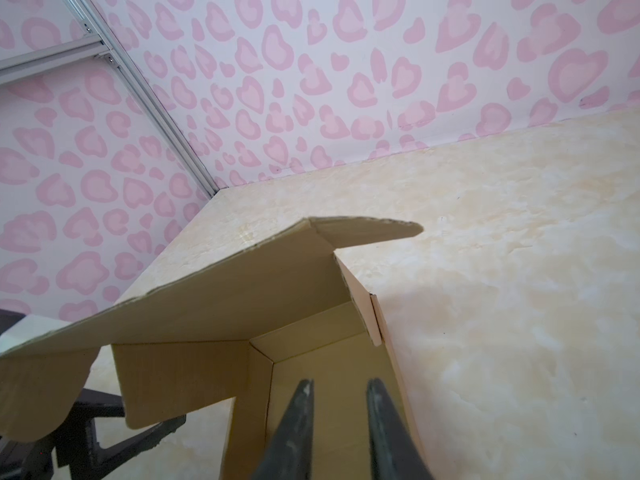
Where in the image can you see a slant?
(214, 299)

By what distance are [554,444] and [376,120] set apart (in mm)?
546

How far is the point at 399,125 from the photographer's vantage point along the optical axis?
55.8cm

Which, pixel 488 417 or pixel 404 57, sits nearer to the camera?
pixel 488 417

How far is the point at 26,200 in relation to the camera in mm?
566

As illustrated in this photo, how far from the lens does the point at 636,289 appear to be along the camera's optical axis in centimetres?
21.9

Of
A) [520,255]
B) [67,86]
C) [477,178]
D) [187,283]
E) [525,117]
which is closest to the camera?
[187,283]

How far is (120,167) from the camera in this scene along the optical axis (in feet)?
2.293

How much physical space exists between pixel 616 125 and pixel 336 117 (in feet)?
1.547

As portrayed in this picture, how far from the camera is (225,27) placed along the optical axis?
569 mm

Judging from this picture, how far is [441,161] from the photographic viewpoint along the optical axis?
47.8 centimetres

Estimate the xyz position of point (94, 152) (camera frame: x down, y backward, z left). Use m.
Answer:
(-0.188, -0.659, 0.515)

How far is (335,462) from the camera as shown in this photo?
226 millimetres

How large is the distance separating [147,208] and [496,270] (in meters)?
0.805

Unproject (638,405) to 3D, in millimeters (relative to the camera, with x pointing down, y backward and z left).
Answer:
(109, -173, -226)

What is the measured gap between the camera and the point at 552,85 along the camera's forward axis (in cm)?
42.2

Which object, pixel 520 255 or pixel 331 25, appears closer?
pixel 520 255

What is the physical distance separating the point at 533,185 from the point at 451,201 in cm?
10.6
